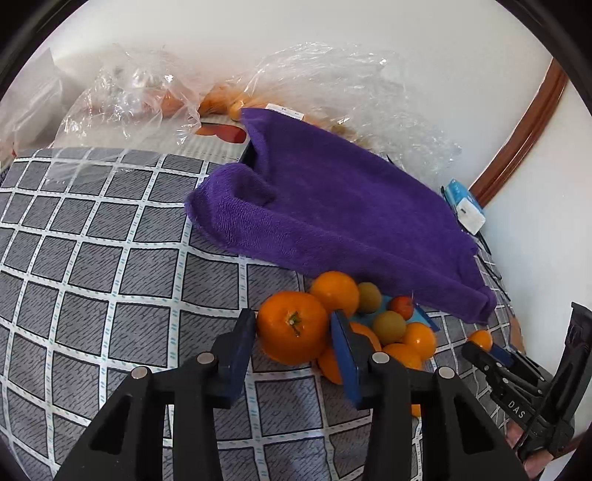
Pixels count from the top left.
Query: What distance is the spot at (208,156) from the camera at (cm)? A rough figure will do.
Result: It's 21 centimetres away.
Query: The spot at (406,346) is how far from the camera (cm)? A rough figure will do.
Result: Somewhere near 14 centimetres.
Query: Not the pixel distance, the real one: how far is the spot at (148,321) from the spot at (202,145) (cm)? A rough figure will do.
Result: Around 20 centimetres, point to point.
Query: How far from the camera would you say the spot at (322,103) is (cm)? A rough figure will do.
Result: About 31 centimetres.
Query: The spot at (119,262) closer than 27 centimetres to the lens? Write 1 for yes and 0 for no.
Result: 1
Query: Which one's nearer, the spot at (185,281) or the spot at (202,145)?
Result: The spot at (185,281) sits closer.
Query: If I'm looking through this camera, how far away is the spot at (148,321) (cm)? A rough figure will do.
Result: Around 10 centimetres.
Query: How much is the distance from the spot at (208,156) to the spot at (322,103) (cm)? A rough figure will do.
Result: About 23 centimetres, straight-line.
